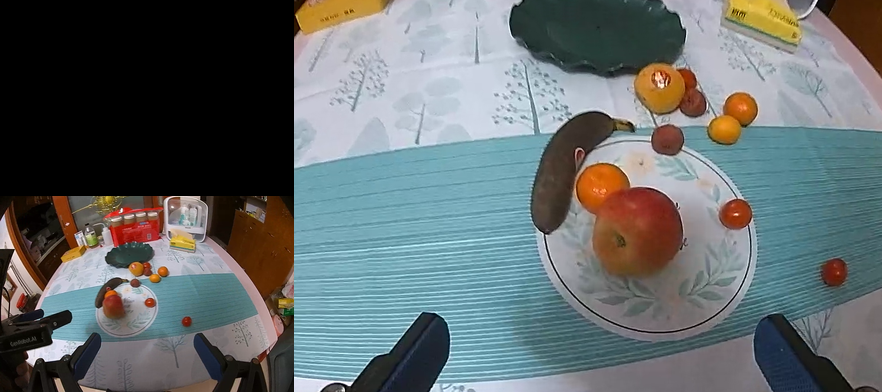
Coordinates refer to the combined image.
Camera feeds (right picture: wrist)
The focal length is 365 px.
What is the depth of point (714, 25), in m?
0.523
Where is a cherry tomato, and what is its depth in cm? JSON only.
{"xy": [736, 214], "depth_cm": 31.5}
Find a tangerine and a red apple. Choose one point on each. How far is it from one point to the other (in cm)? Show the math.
Tangerine: pixel (600, 186), depth: about 29.8 cm
Red apple: pixel (636, 231), depth: about 25.5 cm
Difference across the image: about 4.3 cm
Depth difference = 29.8 - 25.5 = 4.3 cm
Total distance = sqrt(difference across the image^2 + depth difference^2) = sqrt(4.3^2 + 4.3^2) = 6.1 cm
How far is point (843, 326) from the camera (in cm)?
28.8
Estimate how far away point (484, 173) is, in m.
0.333
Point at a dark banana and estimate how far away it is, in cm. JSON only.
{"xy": [562, 175], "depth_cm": 30.7}
